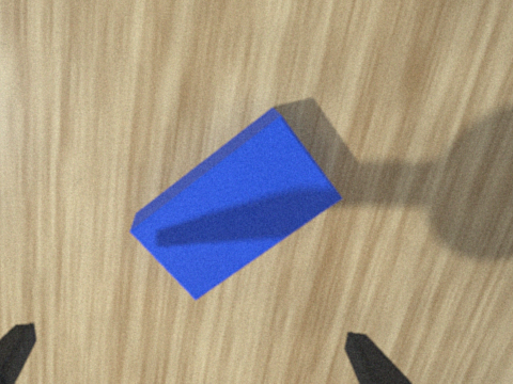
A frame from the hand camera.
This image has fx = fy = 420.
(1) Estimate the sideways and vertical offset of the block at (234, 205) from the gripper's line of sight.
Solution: The offset is 2 cm right and 2 cm up.
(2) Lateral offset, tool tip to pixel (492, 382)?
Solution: Best guess: 17 cm right.
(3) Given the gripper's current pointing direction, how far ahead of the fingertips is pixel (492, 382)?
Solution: 7 cm.
